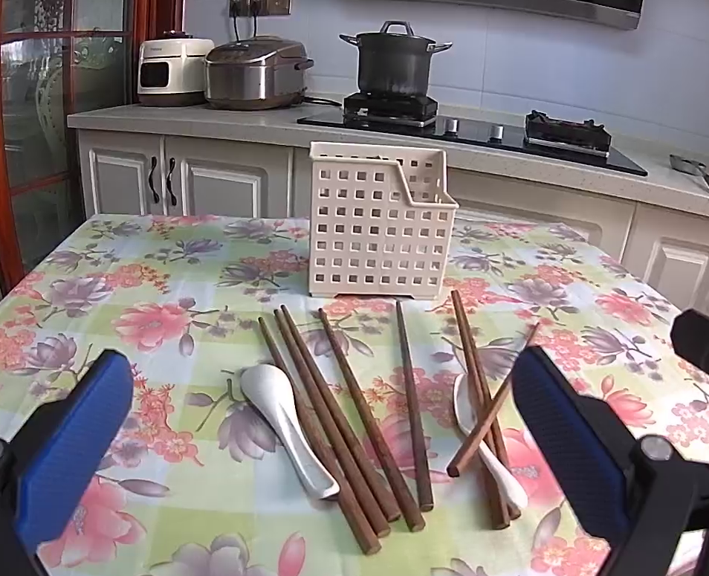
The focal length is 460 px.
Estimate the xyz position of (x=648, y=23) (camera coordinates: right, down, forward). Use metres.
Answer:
(0.934, -0.764, 1.022)

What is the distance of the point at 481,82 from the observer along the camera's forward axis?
129.0cm

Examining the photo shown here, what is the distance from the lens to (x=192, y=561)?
0.680 feet

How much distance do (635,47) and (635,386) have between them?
1.24 metres

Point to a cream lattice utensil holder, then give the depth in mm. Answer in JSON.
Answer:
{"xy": [377, 230], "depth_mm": 451}

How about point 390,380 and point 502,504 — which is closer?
point 502,504

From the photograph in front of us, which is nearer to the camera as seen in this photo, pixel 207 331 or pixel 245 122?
pixel 207 331

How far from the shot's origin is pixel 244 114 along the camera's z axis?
1132 mm

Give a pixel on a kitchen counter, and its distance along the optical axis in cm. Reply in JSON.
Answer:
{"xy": [548, 167], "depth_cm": 79.6}

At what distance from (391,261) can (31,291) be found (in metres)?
0.40

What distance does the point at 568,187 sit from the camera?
0.81 metres

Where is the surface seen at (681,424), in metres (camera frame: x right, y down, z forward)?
(0.285, 0.129, 0.314)

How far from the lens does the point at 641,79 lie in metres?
1.11

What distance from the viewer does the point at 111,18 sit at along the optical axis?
1326mm

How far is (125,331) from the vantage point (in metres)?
0.39

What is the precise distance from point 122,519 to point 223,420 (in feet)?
0.35

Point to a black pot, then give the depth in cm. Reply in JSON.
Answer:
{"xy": [395, 59], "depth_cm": 101.5}

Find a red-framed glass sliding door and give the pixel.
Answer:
[27, 33]

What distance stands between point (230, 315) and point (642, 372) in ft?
1.34

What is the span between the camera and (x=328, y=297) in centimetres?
48.2

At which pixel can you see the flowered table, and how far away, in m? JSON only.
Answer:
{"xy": [41, 323], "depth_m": 0.371}

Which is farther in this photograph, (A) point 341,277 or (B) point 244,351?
(A) point 341,277
